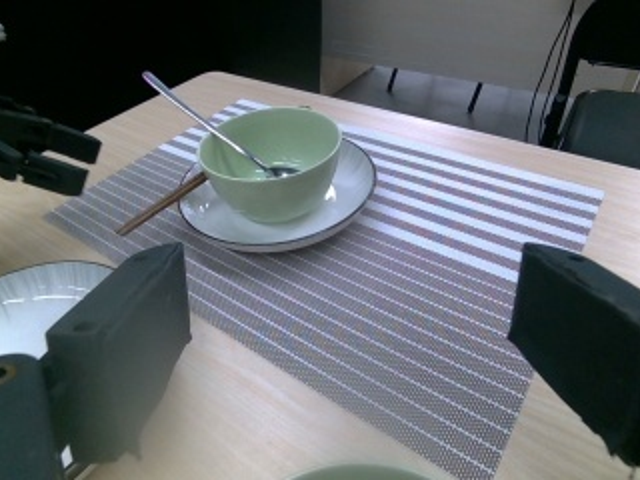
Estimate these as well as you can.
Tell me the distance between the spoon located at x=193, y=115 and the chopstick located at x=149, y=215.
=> 3.8 inches
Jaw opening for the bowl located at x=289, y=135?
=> 4.6 inches
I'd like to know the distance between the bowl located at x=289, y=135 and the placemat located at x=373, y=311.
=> 7.6 inches
